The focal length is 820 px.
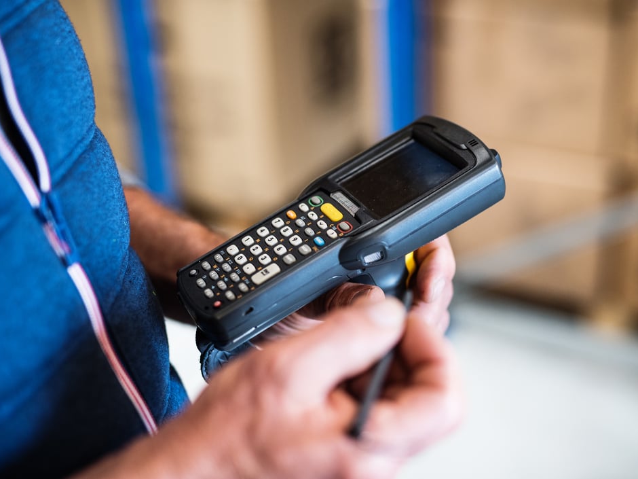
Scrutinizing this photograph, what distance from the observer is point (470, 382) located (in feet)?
5.00

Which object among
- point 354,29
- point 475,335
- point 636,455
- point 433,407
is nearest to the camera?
point 433,407

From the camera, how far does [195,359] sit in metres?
0.64

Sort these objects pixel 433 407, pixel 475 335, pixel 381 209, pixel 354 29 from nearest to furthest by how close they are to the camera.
pixel 433 407 < pixel 381 209 < pixel 475 335 < pixel 354 29

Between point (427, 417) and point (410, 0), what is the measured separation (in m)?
1.30

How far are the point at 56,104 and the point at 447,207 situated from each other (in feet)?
0.86

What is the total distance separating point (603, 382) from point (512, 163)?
1.44 ft

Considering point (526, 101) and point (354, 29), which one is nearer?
point (526, 101)

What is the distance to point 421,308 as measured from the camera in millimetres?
608

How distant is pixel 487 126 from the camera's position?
1.58 metres

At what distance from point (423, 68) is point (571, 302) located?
0.55 m

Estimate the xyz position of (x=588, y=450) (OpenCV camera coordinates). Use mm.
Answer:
(451, 352, 1372)

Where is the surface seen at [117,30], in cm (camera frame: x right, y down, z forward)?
(-43, -44, 177)

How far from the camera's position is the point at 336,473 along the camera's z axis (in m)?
0.38

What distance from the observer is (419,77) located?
1619 millimetres

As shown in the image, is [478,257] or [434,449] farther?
[478,257]

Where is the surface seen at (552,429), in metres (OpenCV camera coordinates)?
(0.40, 0.33, 1.42)

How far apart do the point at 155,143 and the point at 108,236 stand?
141cm

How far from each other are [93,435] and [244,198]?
1.38m

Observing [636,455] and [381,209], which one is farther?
[636,455]

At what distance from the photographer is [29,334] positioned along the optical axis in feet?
1.44

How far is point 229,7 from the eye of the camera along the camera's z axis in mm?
1629

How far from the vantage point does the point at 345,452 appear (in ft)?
1.26
